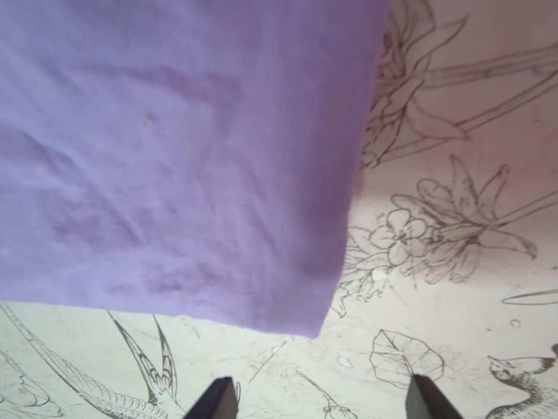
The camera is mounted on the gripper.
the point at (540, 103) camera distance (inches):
2.9
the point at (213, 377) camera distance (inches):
6.8
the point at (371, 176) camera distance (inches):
3.7
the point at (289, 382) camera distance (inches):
6.4
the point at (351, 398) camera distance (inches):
6.2
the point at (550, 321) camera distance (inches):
4.2
